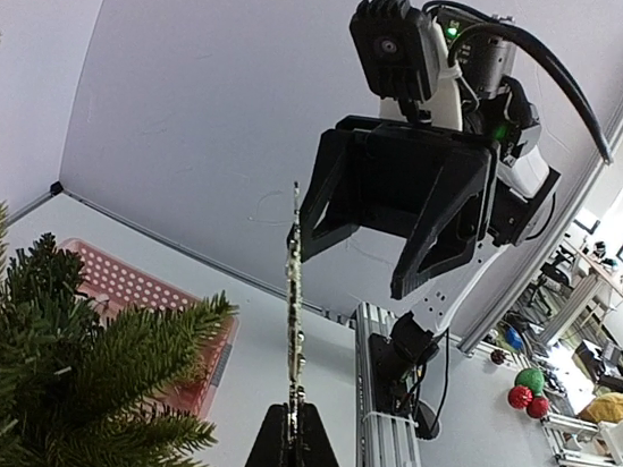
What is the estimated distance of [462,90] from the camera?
0.232m

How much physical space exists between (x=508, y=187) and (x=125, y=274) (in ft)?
1.916

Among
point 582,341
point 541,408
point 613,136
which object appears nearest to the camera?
point 613,136

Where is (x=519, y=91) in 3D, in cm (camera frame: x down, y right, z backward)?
(-11.7, 17.5, -27.6)

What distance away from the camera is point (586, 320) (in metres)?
3.894

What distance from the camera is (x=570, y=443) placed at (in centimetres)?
71.8

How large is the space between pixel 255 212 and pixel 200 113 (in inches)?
8.74

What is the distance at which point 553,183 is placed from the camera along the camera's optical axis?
46.1cm

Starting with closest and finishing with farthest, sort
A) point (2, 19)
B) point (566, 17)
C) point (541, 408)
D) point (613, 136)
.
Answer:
point (2, 19), point (566, 17), point (613, 136), point (541, 408)

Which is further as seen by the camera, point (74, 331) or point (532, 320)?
point (532, 320)

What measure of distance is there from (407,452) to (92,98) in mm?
884

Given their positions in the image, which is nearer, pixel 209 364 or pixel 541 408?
pixel 209 364

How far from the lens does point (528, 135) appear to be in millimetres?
291

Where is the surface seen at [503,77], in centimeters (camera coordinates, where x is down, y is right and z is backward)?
(-11.5, 14.5, -24.8)

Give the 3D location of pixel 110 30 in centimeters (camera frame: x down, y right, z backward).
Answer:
(-39.1, -38.4, -60.0)

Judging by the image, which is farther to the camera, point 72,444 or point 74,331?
point 74,331

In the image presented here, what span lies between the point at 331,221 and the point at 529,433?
83.7 cm

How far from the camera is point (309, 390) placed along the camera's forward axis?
60.6 centimetres

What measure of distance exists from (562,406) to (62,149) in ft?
11.048

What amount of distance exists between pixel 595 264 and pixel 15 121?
12.921 feet

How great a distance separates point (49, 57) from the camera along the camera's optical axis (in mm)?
510

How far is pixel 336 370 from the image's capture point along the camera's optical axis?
0.676m

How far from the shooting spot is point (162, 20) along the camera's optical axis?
23.41 inches
